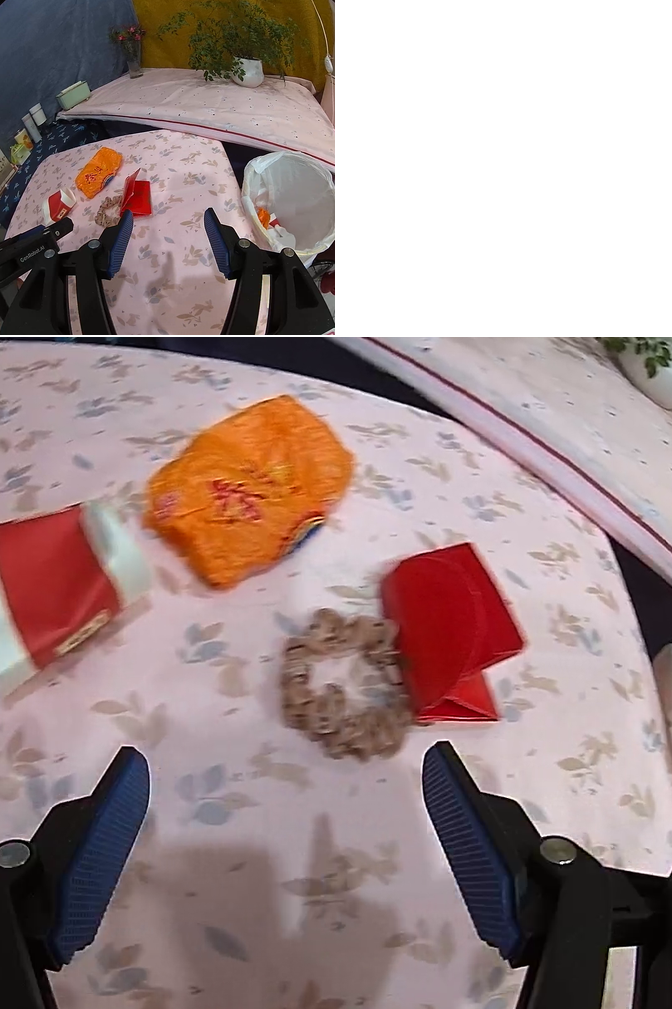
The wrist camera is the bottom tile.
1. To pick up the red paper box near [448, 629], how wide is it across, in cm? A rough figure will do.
6 cm
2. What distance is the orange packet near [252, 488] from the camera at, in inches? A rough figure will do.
11 in
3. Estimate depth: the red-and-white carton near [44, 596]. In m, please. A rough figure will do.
0.20 m
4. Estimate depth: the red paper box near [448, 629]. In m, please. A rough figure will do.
0.23 m
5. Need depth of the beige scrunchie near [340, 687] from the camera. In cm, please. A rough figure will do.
23 cm
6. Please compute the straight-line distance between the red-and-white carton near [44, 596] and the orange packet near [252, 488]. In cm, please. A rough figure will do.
13 cm
